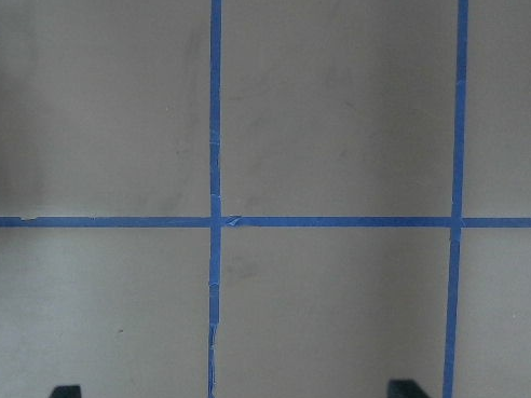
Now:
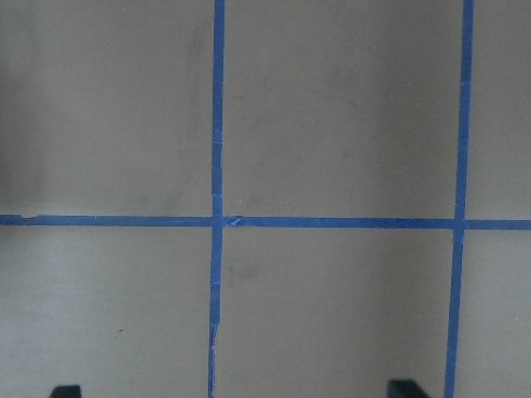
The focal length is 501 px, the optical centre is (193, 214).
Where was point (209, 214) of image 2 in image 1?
[208, 214]
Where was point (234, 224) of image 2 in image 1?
[233, 224]
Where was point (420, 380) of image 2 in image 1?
[419, 379]
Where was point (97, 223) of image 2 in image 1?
[96, 225]
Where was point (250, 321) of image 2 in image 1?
[250, 321]
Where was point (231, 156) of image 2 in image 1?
[229, 157]
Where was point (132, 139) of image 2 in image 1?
[130, 141]
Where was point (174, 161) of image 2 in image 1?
[172, 162]
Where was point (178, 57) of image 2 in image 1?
[175, 59]
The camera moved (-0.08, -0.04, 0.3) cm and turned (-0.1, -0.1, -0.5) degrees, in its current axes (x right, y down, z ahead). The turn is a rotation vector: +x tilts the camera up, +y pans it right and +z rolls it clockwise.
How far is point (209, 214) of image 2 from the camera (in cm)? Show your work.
In image 1: (208, 214)
Lens distortion: small
Corrected for the turn = (208, 214) rotated by (0.1, 0.1, 0.5) degrees = (209, 213)
Shift in y = 213 - 214 = -1 px, too small to triangulate
Depth: about 48.3 cm
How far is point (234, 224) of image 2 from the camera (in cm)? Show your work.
In image 1: (233, 224)
Lens distortion: small
Corrected for the turn = (233, 224) rotated by (0.1, 0.1, 0.5) degrees = (234, 223)
Shift in y = 223 - 224 = -1 px, too small to triangulate
Depth: about 48.4 cm
